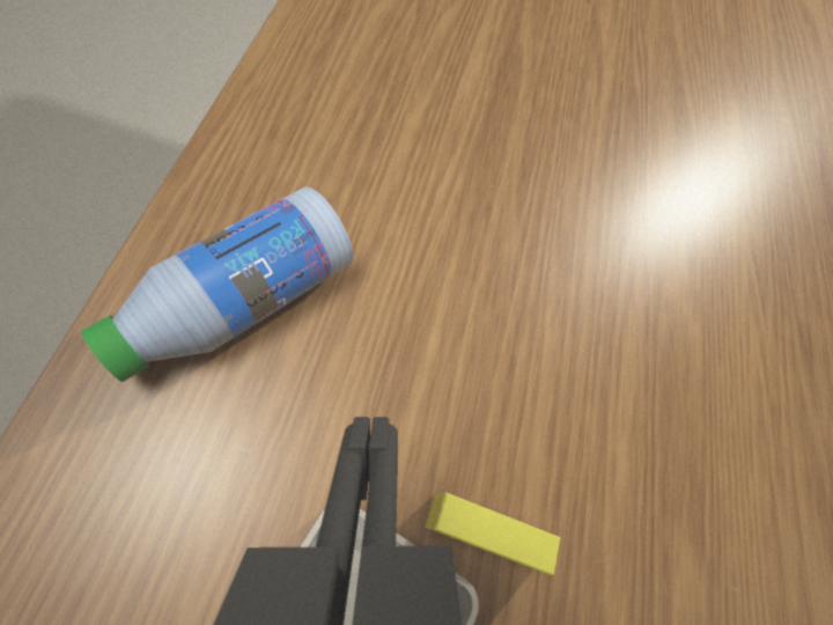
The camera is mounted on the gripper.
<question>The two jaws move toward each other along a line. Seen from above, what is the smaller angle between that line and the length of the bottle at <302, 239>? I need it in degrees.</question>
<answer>41</answer>
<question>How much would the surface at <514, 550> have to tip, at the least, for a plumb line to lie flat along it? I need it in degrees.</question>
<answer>90</answer>
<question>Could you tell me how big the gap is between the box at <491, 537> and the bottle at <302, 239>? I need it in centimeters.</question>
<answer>13</answer>
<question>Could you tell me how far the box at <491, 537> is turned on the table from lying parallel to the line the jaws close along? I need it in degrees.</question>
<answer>20</answer>
